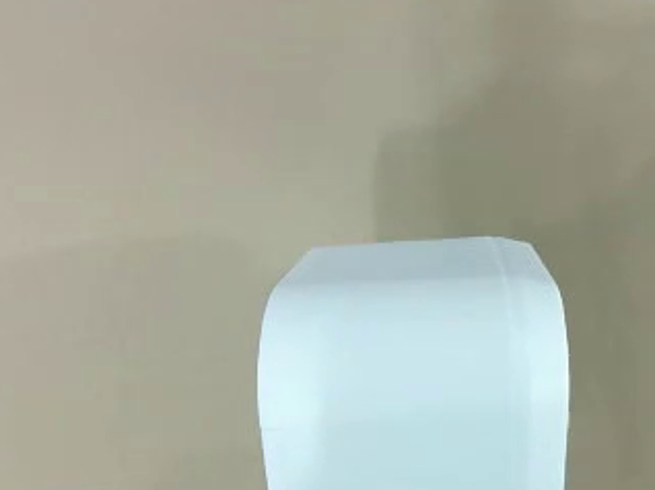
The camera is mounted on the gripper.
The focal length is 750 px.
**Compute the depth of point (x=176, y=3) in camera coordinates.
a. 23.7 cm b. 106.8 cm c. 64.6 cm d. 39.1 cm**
a

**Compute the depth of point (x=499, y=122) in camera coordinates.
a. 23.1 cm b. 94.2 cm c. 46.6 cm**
a

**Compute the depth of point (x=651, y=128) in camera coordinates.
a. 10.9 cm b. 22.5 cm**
b

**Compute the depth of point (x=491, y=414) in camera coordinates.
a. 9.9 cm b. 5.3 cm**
a

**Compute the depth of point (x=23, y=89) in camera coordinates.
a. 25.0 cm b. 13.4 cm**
a

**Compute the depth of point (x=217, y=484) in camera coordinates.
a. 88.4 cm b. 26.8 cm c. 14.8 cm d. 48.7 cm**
b

